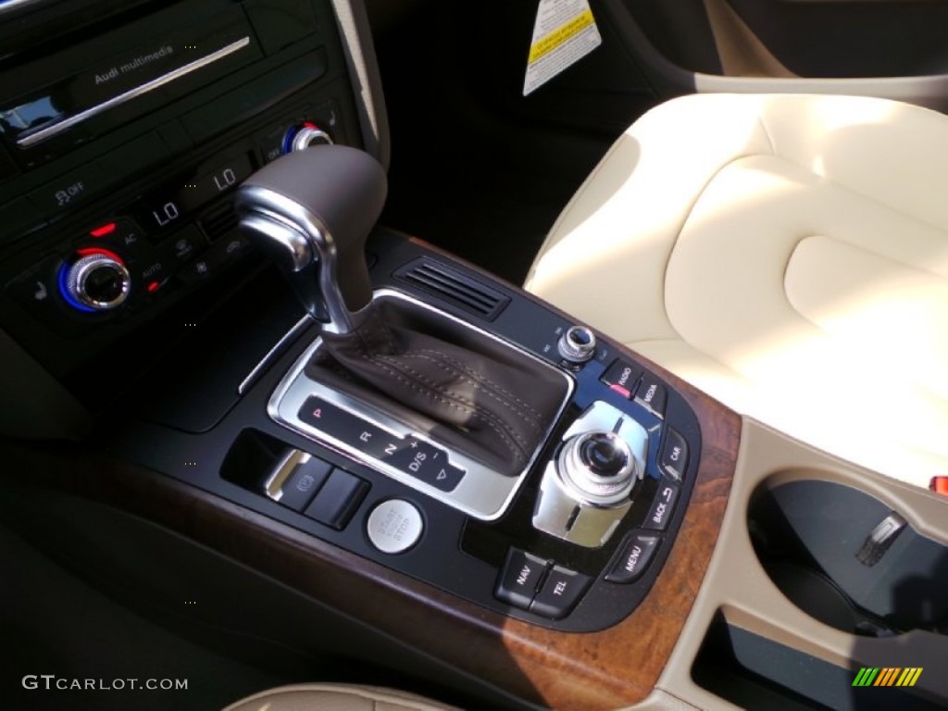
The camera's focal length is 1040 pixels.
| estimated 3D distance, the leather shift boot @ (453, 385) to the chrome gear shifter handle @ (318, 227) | 5.1 inches |
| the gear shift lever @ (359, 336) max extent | 8.1 inches |
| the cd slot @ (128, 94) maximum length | 4.7 inches |
